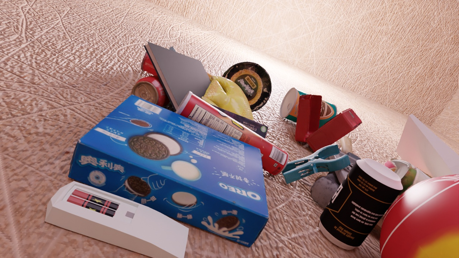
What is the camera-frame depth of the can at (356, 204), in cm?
49.7
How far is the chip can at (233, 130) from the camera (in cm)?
58.8
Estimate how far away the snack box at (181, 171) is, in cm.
46.7
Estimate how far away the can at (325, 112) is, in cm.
102.3
